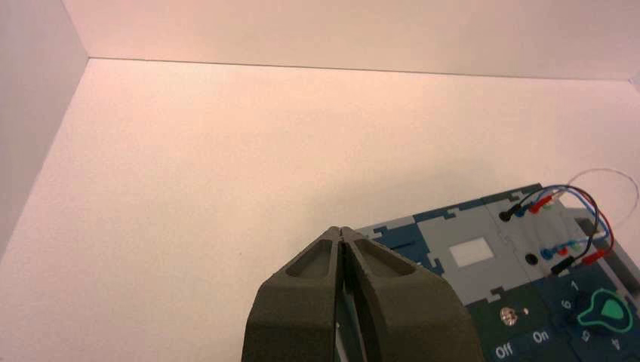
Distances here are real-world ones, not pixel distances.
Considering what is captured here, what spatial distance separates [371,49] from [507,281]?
0.445 metres

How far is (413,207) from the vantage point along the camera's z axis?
490 mm

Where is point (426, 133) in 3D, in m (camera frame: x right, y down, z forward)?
(0.188, -0.087, 0.570)

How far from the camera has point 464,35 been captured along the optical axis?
0.592 metres

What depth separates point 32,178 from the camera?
1.401 ft

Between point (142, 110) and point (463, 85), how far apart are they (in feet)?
1.930

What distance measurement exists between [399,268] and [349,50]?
57.1 cm

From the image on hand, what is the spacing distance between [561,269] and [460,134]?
0.929 feet

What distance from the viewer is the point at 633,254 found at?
497 mm

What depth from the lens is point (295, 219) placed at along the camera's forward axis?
455 millimetres

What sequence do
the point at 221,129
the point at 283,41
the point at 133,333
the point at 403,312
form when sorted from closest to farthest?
the point at 403,312, the point at 133,333, the point at 221,129, the point at 283,41

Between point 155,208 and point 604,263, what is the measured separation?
1.838 ft

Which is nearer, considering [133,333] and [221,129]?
[133,333]

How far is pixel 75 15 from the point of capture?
49.8cm

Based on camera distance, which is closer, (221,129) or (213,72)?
(221,129)

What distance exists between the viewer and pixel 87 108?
503 mm

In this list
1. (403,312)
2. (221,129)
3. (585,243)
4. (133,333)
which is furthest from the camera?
(221,129)

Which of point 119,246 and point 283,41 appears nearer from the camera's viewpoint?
point 119,246

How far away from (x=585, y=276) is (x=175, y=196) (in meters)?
0.514

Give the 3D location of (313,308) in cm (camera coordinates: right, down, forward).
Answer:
(-0.1, 2.8, 7.4)

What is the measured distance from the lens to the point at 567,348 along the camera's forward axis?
0.326 meters

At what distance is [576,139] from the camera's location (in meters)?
0.613

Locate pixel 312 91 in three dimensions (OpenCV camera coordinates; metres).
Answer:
(-0.013, -0.165, 0.584)
